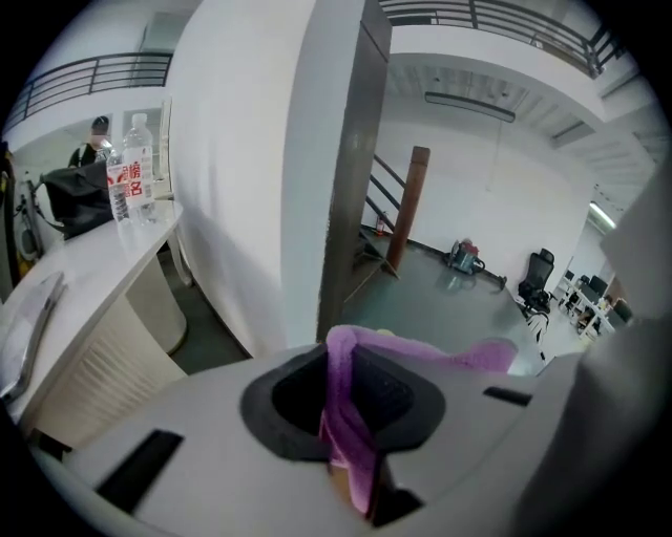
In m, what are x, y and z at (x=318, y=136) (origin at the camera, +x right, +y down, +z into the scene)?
(-0.026, -0.172, 0.171)

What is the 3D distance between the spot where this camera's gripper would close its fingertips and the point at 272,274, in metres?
0.178

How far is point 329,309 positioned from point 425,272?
1.769 metres

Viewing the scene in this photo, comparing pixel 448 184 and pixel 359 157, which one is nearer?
pixel 359 157

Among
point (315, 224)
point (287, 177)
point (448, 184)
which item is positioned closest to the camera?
point (287, 177)

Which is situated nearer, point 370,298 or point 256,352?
point 256,352

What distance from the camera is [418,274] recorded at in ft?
5.699

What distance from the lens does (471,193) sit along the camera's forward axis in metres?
1.798

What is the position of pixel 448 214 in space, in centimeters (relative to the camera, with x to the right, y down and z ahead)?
(170.9, -83.8, 209.6)

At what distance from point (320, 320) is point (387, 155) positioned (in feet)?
9.150

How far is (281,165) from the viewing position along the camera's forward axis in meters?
0.155

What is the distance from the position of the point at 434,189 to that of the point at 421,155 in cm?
127.7

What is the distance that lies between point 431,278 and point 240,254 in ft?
6.277

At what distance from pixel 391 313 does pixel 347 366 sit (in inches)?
46.26

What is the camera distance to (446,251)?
7.582 ft

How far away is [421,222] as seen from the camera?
236.6 cm

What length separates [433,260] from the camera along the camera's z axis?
2147 mm

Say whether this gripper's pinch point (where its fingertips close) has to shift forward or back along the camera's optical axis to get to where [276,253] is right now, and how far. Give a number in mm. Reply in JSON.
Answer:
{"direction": "forward", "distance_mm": 104}

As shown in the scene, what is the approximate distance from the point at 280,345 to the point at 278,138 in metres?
0.395

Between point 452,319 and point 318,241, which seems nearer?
point 318,241

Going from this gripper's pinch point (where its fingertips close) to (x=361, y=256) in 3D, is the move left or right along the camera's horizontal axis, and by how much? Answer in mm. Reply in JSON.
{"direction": "right", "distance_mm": 228}

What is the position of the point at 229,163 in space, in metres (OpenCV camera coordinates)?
(-0.186, -0.180, 0.208)

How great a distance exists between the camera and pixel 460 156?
1677mm

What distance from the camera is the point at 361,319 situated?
1078 millimetres

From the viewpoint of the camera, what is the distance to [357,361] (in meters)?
0.090

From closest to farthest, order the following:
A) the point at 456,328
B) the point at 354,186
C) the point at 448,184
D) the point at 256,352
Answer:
the point at 354,186 → the point at 256,352 → the point at 456,328 → the point at 448,184

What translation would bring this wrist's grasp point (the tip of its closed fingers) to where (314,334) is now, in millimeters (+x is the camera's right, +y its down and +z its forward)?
(-74, 127, 300)
